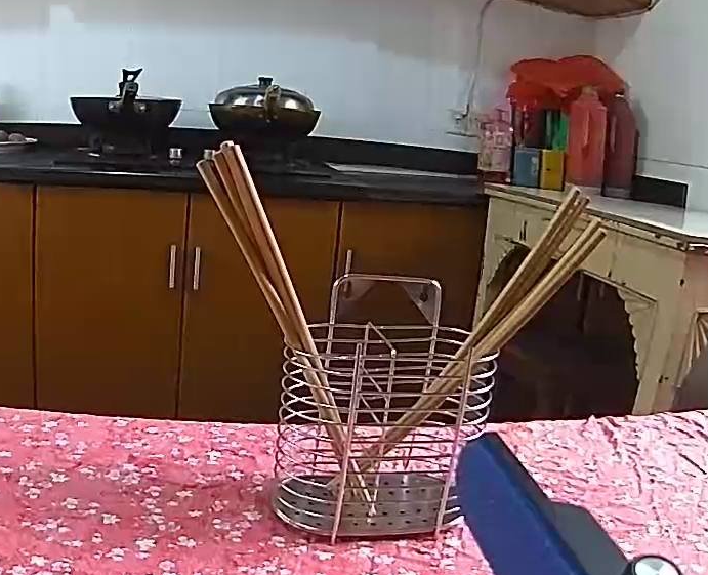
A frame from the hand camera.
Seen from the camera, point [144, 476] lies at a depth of 424 millimeters.
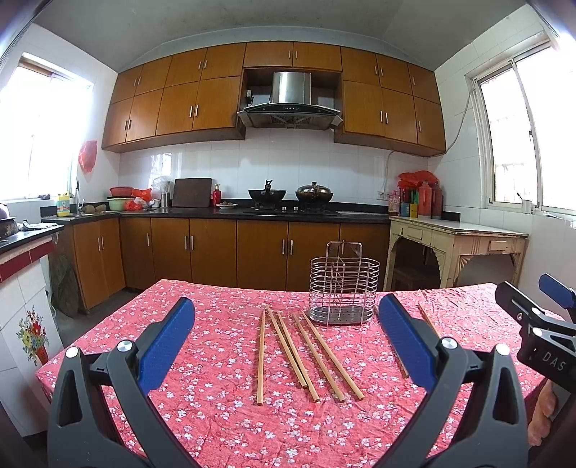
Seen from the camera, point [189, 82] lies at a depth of 1543 millimeters.
